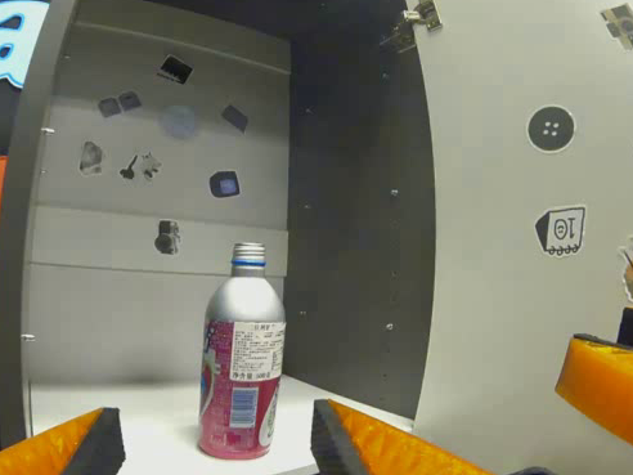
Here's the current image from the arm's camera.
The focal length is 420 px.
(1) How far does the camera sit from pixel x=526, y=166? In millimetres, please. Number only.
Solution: 316
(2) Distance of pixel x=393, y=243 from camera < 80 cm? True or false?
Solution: True.
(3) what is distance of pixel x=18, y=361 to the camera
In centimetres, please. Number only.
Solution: 15.1
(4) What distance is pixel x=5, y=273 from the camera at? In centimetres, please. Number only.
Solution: 15.1
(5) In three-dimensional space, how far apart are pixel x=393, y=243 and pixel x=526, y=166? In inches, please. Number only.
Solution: 7.0
